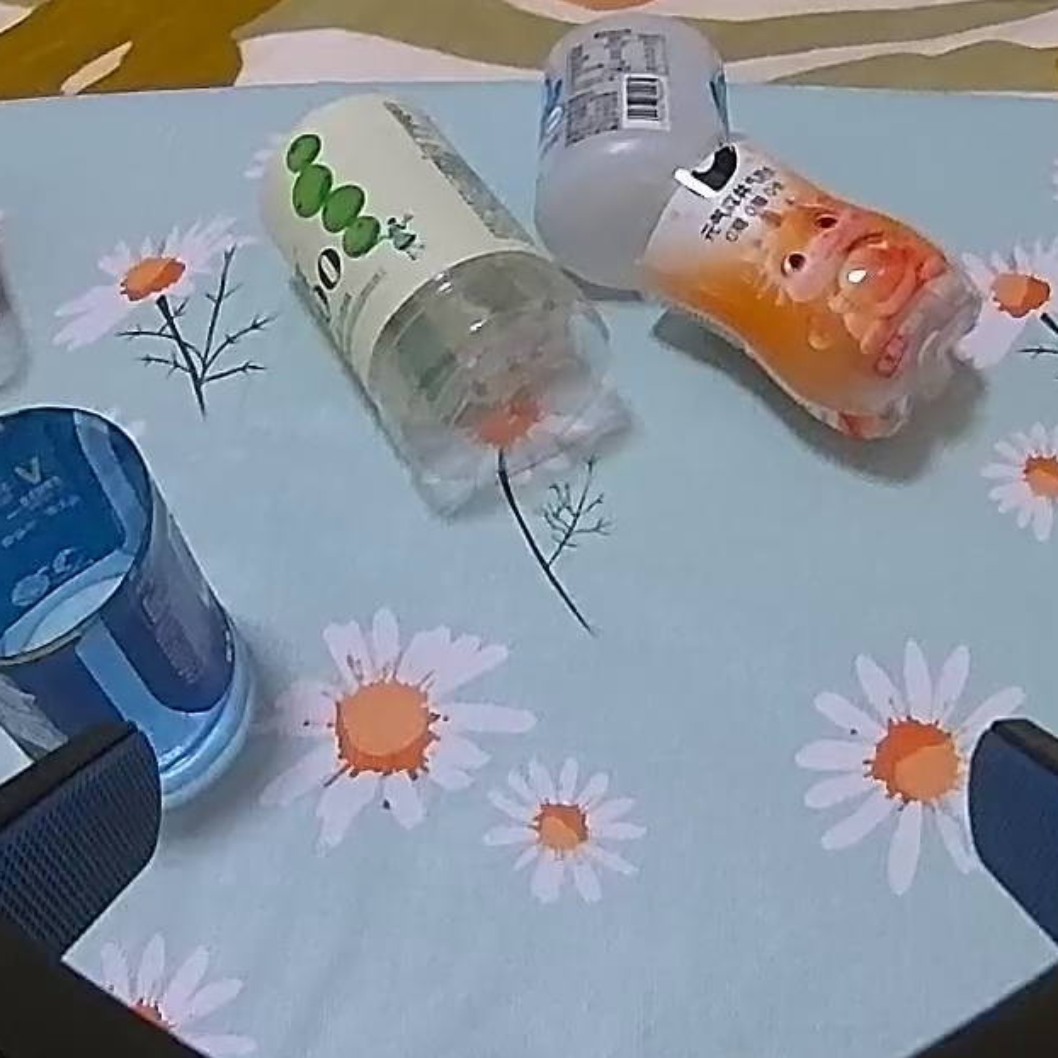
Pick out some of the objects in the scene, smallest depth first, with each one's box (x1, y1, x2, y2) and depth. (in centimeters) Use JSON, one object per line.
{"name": "white plastic bottle", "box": [260, 94, 624, 510], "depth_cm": 32.6}
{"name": "white plastic bottle", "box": [536, 19, 981, 439], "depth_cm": 35.1}

